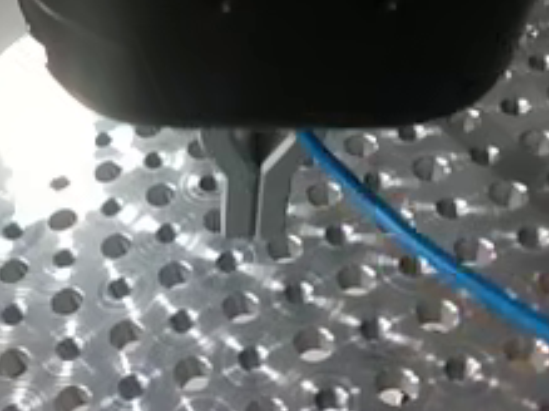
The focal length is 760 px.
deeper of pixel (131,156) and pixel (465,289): Pixel (131,156).
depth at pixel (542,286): 7.1 inches.
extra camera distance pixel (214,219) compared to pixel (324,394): 1.3 inches.
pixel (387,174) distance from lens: 8.1 inches.
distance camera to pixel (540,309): 7.0 inches.
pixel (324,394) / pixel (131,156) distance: 3.7 inches.
